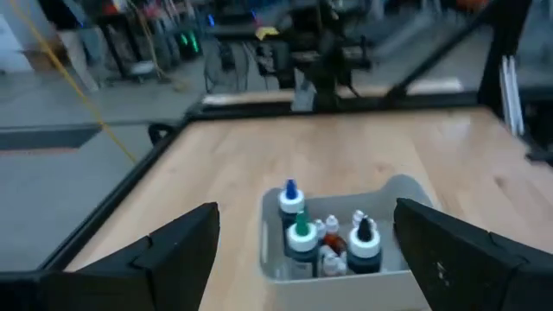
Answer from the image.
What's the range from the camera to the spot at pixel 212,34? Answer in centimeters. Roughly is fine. 114 centimeters
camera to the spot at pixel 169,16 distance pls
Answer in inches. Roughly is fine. 141 inches
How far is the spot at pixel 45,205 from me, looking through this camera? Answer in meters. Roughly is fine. 1.85 meters
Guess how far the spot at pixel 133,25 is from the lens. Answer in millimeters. 3564 millimeters
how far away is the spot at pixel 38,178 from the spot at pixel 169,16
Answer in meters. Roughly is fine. 2.49 meters
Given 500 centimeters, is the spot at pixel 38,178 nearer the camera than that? yes
